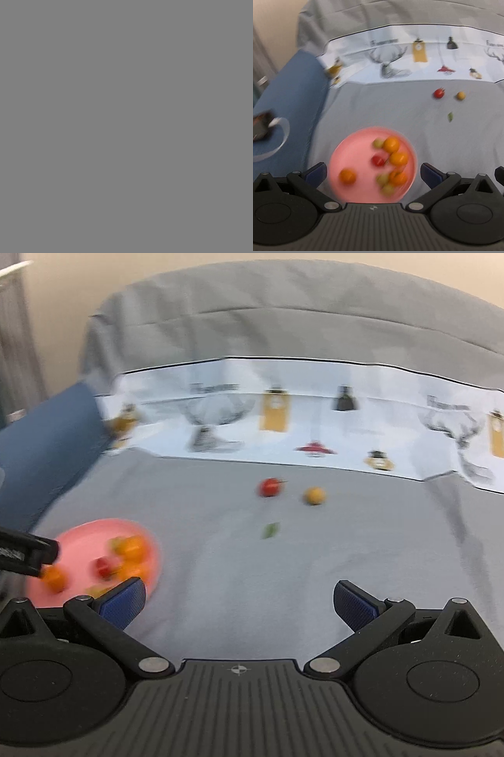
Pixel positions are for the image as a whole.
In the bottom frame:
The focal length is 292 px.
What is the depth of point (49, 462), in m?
0.457
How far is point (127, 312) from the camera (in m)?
0.577
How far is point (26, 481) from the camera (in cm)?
40.0
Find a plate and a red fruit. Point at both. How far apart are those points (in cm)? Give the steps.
Plate: pixel (82, 544), depth ~ 40.0 cm
Red fruit: pixel (269, 487), depth ~ 48.1 cm
Difference across the image ~ 30.5 cm
Depth difference = 48.1 - 40.0 = 8.1 cm
Distance = sqrt(difference across the image**2 + depth difference**2) = sqrt(30.5**2 + 8.1**2) = 31.6 cm
